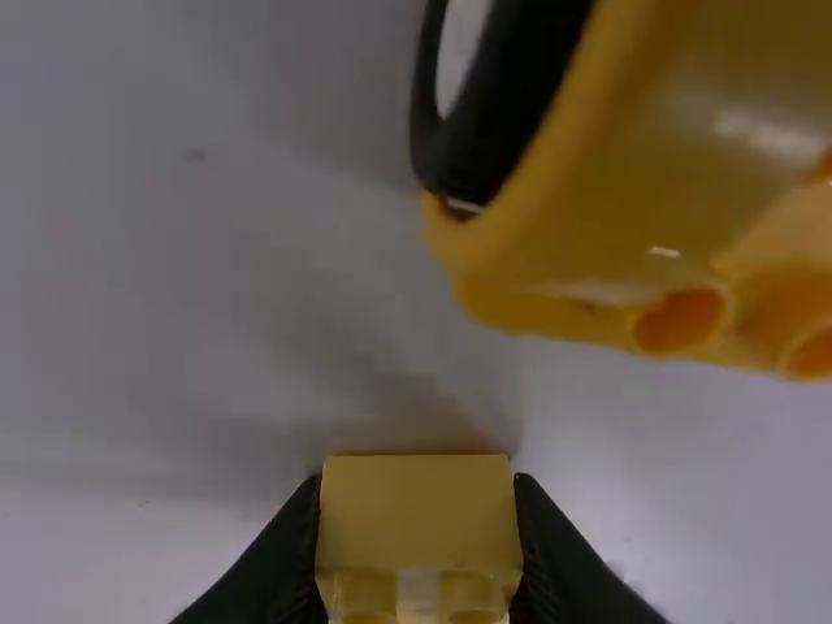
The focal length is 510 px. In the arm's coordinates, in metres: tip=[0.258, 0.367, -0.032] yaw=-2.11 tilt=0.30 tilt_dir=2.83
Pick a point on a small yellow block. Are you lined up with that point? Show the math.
Small yellow block: pixel (416, 508)
Where the gripper would land: (421, 504)
Gap right in the image ≈ 0.000 m
Gap up in the image ≈ 0.013 m
Image right, in the arm's axes = (cos(yaw), sin(yaw)) = (cos(-2.11), sin(-2.11)) = (-0.513, -0.858)
Image up, in the arm's axes = (-sin(yaw), cos(yaw)) = (0.858, -0.513)
Move = gap right * image right + gap up * image up = 0.000 * (-0.513, -0.858) + 0.013 * (0.858, -0.513) = (0.011, -0.007) m
Target = tip + move = (0.258, 0.367) + (0.011, -0.007) = (0.269, 0.360) m
Distance to move = sqrt(0.011^2 + (-0.007)^2) = 0.013 m
Lined up (within 0.02 m)? 0.013 < 0.02, so yes
